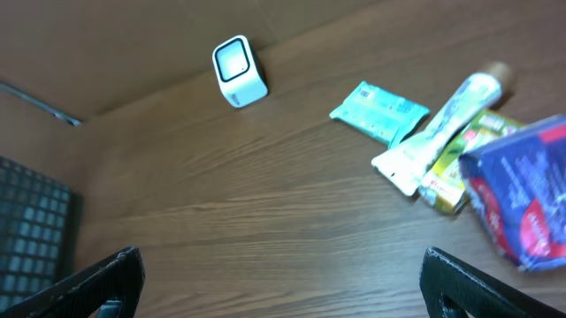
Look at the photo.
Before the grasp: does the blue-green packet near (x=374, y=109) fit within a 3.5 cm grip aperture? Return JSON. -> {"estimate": false}
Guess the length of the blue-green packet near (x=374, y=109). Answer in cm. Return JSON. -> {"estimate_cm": 12.4}
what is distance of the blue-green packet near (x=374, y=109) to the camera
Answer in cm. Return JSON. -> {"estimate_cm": 46.5}
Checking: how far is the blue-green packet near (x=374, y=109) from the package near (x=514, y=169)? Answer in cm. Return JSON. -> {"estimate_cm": 21.5}
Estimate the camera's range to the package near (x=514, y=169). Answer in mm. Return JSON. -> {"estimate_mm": 288}
